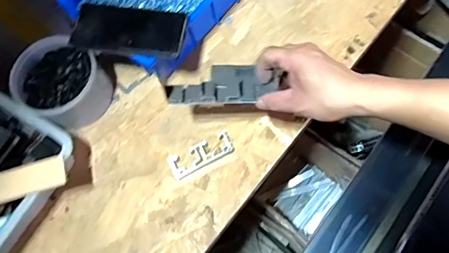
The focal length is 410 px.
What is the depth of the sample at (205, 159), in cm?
59.8
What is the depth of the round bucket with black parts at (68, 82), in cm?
61.4
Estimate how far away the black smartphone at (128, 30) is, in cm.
58.3
